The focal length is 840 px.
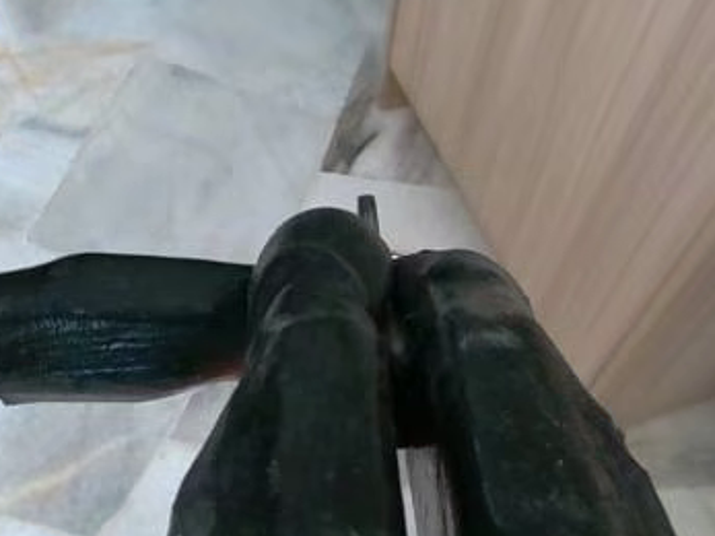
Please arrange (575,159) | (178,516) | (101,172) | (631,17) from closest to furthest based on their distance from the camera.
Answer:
(178,516), (631,17), (575,159), (101,172)

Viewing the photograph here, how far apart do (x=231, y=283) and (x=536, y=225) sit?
77.1 cm

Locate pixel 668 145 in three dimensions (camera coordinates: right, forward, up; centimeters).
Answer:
(23.5, 63.2, 9.4)

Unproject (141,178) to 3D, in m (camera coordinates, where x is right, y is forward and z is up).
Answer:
(-0.290, 1.097, 0.120)

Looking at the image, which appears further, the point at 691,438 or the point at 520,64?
the point at 691,438

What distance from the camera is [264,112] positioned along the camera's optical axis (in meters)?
1.18

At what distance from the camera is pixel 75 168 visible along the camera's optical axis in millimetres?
1098

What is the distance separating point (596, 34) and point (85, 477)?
656mm

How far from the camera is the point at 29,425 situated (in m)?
0.89

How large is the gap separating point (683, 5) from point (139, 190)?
72.7 cm

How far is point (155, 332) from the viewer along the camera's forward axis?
116mm

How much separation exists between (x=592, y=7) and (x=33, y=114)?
31.32 inches

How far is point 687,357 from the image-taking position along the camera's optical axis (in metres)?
0.82

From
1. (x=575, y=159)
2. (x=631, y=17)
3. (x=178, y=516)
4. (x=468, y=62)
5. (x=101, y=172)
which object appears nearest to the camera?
(x=178, y=516)

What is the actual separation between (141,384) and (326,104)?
1.11 m

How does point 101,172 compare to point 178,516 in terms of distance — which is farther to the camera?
point 101,172

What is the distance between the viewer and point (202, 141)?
1.14 meters

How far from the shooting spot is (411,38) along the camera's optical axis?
1.03 metres

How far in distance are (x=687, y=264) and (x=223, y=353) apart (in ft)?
1.96

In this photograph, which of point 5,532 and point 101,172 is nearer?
point 5,532

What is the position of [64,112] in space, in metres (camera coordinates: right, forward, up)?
(-0.411, 1.155, 0.218)

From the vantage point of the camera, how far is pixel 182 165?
1.11m

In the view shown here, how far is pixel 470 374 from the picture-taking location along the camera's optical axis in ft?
0.22
